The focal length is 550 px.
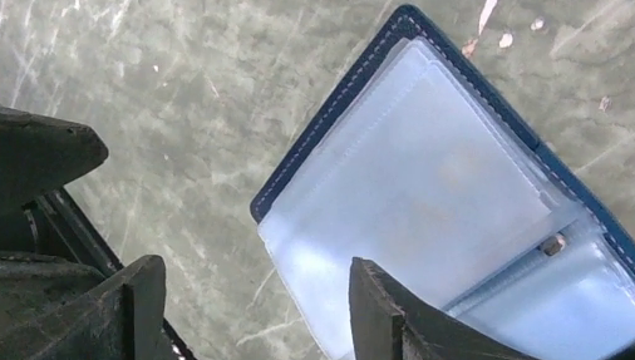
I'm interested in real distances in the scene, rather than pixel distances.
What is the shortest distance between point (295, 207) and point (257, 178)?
0.122 feet

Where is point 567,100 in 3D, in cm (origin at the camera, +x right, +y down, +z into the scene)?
(6.4, -2.0, 14.6)

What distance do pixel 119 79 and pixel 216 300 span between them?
13.3 cm

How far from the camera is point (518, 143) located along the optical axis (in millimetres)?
145

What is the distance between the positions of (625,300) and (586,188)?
30mm

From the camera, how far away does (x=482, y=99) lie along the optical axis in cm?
15.0

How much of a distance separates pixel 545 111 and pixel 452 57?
3.1 cm

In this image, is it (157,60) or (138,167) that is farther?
(138,167)

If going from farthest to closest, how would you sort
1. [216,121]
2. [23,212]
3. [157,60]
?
[23,212] > [157,60] > [216,121]

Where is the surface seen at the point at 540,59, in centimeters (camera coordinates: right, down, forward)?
(5.8, -3.2, 14.9)

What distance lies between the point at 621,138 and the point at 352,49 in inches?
3.45

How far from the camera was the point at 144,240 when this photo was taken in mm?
291

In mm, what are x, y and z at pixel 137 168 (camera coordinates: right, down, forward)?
(-98, -6, 289)

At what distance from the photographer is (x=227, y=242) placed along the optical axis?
0.799ft

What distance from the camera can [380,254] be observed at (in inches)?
6.81

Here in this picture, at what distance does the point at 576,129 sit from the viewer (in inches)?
5.70

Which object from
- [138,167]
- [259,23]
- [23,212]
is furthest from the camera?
[23,212]

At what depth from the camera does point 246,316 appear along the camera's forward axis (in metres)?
0.239

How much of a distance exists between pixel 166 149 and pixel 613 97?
0.647ft

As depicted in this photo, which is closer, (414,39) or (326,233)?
(414,39)

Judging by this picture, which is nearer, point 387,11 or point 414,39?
point 414,39

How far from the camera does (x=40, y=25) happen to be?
0.355 m

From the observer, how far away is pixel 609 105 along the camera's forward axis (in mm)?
139
